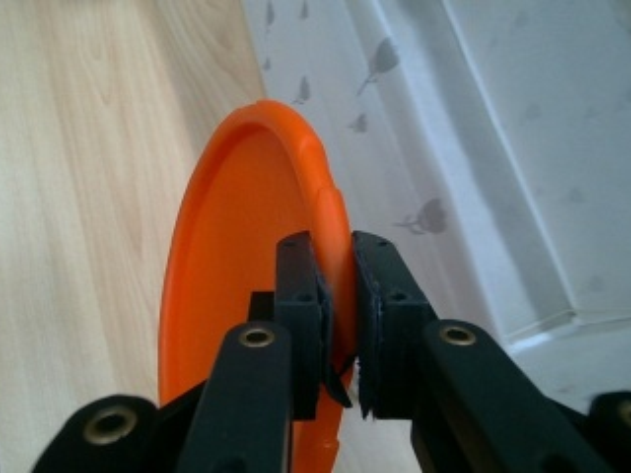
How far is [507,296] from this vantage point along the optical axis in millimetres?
447

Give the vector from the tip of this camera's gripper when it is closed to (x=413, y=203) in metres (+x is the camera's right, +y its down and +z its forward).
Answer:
(0.052, -0.025, 0.135)

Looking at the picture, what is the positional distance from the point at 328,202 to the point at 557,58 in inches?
17.57

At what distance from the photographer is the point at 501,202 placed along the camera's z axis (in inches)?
18.92

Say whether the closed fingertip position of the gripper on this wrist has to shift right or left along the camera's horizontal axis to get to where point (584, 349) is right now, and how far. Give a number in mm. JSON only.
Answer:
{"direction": "right", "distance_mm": 238}

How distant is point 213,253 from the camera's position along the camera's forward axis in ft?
0.733

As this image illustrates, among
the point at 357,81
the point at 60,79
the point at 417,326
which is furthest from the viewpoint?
the point at 60,79

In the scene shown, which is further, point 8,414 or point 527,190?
point 527,190

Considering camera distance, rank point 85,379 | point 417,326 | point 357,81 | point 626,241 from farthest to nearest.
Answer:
1. point 626,241
2. point 85,379
3. point 357,81
4. point 417,326

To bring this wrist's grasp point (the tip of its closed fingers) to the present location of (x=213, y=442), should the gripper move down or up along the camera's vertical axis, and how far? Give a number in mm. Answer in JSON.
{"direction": "down", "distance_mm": 18}

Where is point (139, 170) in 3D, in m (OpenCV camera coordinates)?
(-0.157, -0.059, 0.374)

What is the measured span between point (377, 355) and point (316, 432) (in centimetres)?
2.8

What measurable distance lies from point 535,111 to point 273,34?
29.4cm

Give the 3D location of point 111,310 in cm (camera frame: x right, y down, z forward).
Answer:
(-16.2, 5.9, 33.3)

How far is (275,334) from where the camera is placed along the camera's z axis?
0.072 m

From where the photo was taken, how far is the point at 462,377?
6.3 centimetres

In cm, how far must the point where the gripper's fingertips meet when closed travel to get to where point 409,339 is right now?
3.8

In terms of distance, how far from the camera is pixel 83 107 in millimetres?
377

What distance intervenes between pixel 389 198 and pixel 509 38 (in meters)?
0.342

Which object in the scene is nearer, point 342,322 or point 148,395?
point 342,322

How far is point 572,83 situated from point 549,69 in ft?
0.103

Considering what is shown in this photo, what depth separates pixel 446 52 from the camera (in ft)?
1.722

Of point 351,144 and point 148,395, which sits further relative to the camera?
point 148,395

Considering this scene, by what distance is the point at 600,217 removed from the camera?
43.4cm

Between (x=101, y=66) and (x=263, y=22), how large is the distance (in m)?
0.159

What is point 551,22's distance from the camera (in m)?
0.442

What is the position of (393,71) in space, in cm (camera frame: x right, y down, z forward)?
(4.3, -9.2, 24.1)
